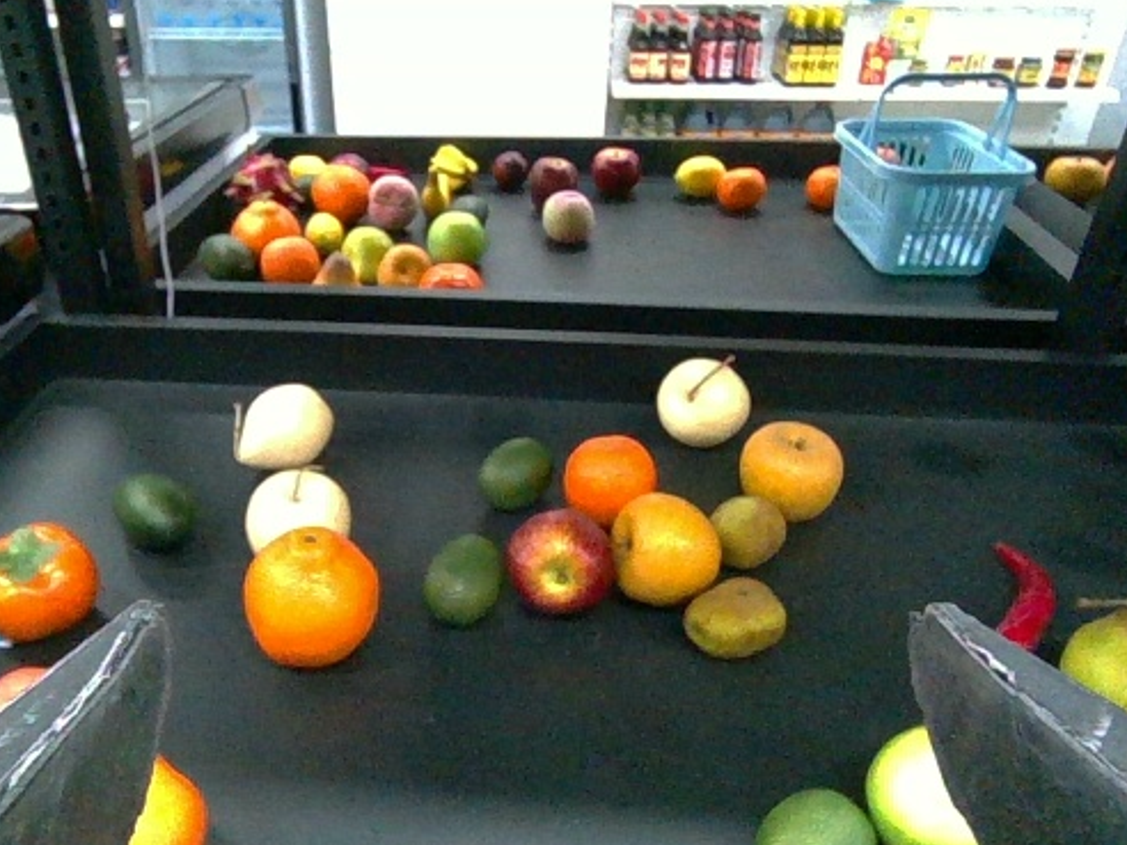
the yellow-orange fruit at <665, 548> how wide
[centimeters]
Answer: Approximately 8.3 cm
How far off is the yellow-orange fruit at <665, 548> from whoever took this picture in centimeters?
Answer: Approximately 70.4 cm
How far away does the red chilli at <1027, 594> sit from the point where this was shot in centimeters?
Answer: Approximately 71.1 cm
